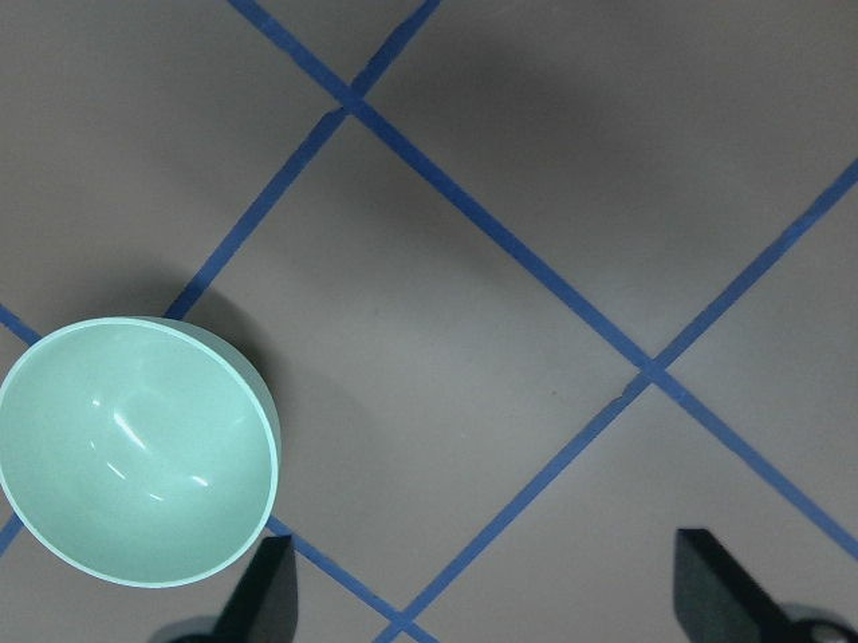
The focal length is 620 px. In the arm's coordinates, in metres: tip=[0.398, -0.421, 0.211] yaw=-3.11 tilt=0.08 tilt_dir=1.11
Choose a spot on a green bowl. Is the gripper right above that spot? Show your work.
Green bowl: at (141, 427)
Where the gripper would land: (470, 353)
Gap right in the image ≈ -0.197 m
Gap up in the image ≈ -0.040 m
Image right, in the arm's axes = (cos(yaw), sin(yaw)) = (cos(-3.11), sin(-3.11)) = (-1.000, -0.032)
Image up, in the arm's axes = (-sin(yaw), cos(yaw)) = (0.032, -1.000)
Move = gap right × image right + gap up × image up = -0.197 × (-1.000, -0.032) + (-0.040) × (0.032, -1.000) = (0.196, 0.046) m
Target = tip + move = (0.398, -0.421) + (0.196, 0.046) = (0.594, -0.375) m
Distance to move = √(0.196² + 0.046²) = 0.201 m
Lined up (within 0.02 m)? 0.201 ≥ 0.02, so no
